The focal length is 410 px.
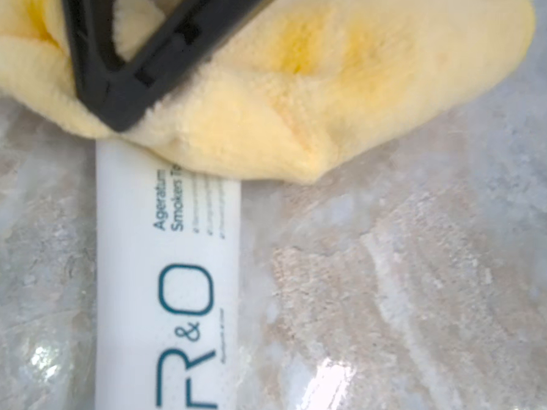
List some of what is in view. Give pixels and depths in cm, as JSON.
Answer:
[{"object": "white toothpaste tube", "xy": [165, 307], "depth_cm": 8.5}, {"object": "yellow cloth", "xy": [318, 74], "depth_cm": 11.7}]

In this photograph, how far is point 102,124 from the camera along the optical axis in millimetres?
99

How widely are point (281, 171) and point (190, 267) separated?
34mm

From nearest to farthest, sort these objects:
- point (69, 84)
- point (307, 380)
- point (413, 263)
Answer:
point (69, 84) → point (307, 380) → point (413, 263)

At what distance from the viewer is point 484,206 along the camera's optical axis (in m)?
0.164

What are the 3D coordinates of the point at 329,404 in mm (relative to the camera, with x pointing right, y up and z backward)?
(15, -52, -116)

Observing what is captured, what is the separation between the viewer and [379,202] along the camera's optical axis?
148mm

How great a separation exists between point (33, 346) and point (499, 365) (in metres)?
0.138

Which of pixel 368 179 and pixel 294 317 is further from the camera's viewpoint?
pixel 368 179

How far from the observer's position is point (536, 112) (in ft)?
0.626

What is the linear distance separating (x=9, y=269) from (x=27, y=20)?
0.059 meters

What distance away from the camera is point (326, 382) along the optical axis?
11.8cm

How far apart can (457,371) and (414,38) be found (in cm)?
8.9

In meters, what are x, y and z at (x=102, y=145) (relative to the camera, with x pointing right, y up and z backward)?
(-0.046, 0.015, -0.105)

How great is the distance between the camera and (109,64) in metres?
0.089

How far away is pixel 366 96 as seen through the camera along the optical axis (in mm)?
117

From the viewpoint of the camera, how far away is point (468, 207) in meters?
0.161
